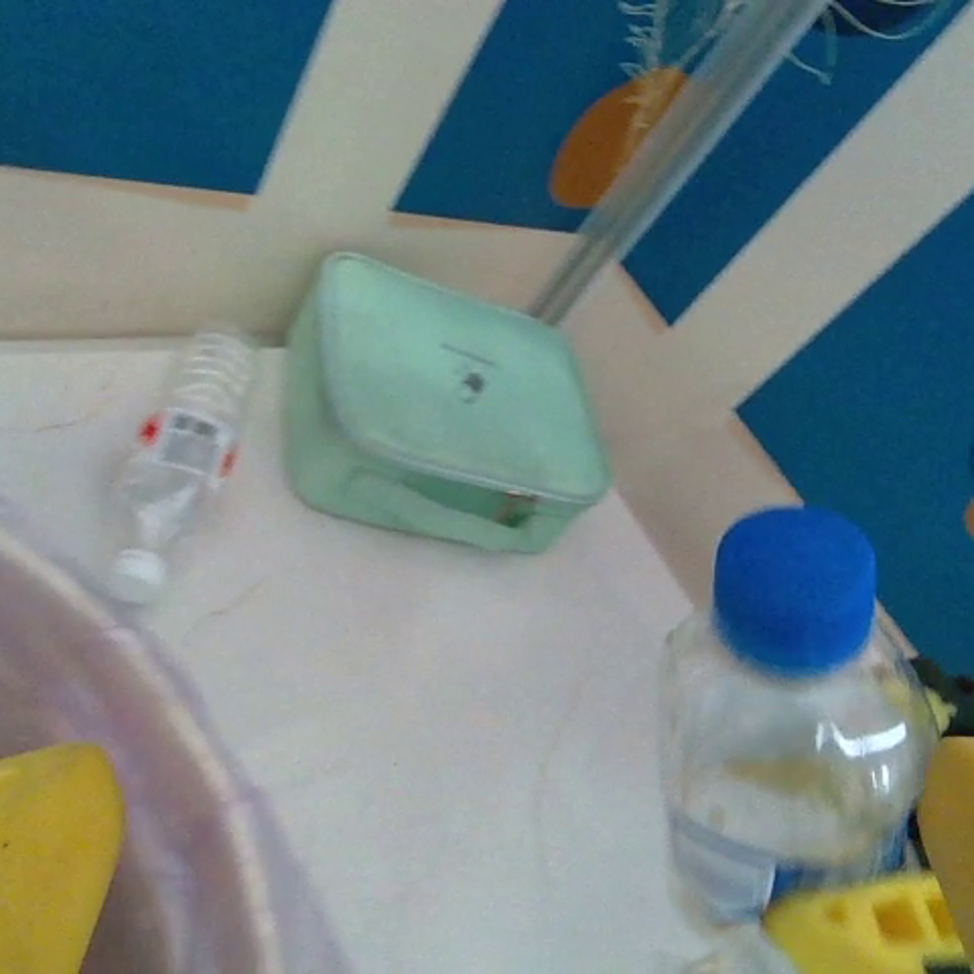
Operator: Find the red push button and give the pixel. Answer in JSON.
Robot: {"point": null}
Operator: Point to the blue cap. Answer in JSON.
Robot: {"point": [794, 585]}
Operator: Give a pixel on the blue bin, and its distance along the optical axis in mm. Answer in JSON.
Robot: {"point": null, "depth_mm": null}
